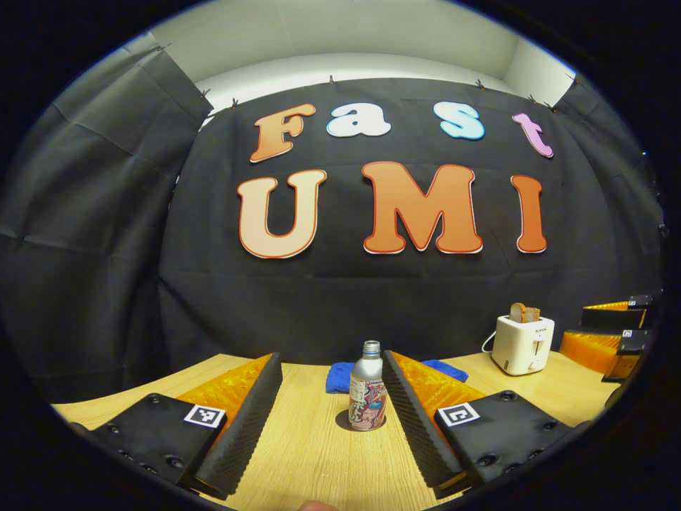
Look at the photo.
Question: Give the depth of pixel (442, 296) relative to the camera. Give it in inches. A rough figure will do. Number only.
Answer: 16

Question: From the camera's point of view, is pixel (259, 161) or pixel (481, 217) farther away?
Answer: pixel (259, 161)

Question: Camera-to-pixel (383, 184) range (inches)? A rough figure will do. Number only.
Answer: 18

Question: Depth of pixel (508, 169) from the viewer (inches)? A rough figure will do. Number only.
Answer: 17

